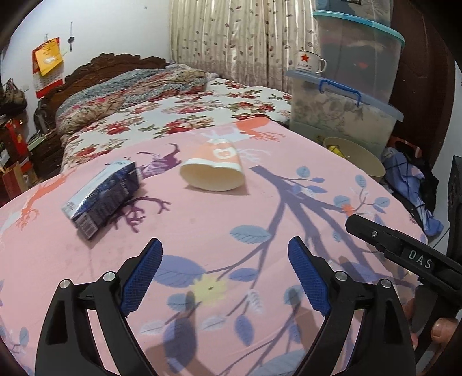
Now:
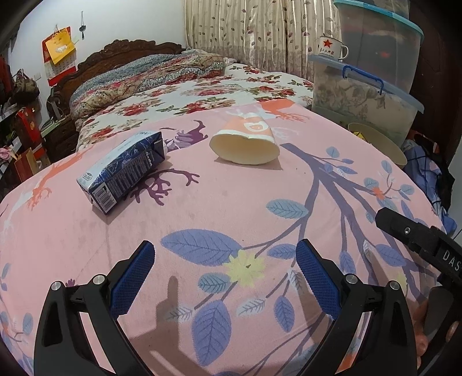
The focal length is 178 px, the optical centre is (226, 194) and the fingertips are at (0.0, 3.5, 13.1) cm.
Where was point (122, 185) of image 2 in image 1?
[101, 213]
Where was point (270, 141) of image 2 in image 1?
[235, 169]
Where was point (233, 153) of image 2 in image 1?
[201, 180]
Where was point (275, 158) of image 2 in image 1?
[242, 183]
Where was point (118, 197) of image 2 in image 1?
[99, 224]
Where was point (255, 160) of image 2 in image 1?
[222, 187]
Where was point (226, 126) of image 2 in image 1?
[196, 153]
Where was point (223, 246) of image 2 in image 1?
[189, 270]
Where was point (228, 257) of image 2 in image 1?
[193, 280]
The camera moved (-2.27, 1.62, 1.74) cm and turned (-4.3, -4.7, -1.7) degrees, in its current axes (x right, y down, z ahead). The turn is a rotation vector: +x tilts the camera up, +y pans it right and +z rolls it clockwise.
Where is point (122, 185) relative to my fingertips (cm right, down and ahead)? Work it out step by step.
Match in image 1: (101, 213)
Lens distortion: too large to triangulate
Depth by eye ~ 18.4 cm
Right of the camera ~ -12.3 cm
Down from the camera ~ -1.1 cm
Offset = (right, down, depth) - fingertips = (-12.3, -1.1, 18.4) - (0.0, 3.5, 13.1) = (-12.3, -4.6, 5.3) cm
Would closing now pinch that exact spot? no
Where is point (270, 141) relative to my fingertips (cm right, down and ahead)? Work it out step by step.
Match in image 1: (235, 169)
Lens distortion: too large to triangulate
Depth by eye ~ 21.3 cm
Right of the camera ~ 5.5 cm
Down from the camera ~ -6.7 cm
Offset = (right, down, depth) - fingertips = (5.5, -6.7, 21.3) - (0.0, 3.5, 13.1) = (5.5, -10.2, 8.2) cm
Would closing now pinch that exact spot? no
